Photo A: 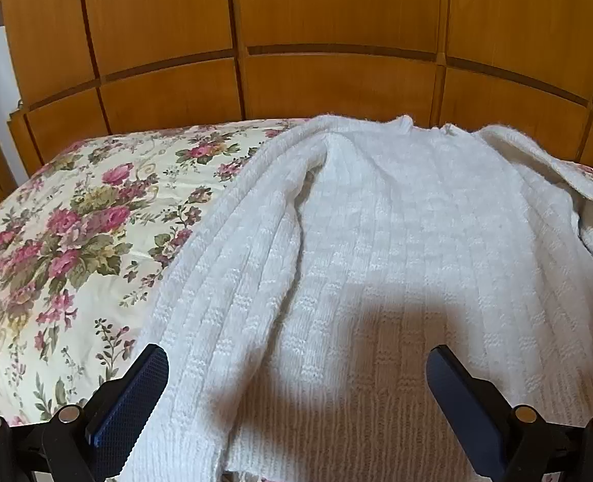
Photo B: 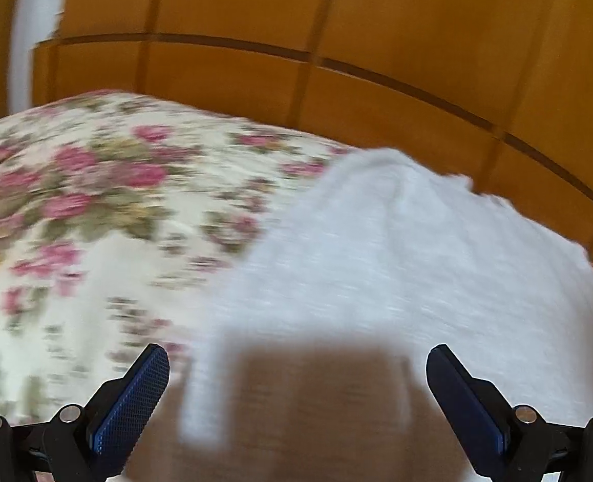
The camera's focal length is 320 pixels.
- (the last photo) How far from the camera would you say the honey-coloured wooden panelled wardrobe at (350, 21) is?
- I'd estimate 48.1 centimeters.
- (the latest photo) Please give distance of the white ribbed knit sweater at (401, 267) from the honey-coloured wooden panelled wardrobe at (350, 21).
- roughly 49.7 centimeters
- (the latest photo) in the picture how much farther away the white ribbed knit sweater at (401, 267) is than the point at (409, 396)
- About 9.6 centimeters further away.
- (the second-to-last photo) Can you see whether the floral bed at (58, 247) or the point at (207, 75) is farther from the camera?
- My answer is the point at (207, 75).
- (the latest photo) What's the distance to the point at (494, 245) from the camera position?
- Its depth is about 31.0 centimeters.
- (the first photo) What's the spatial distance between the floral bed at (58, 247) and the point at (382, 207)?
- Somewhere around 39.3 centimeters.
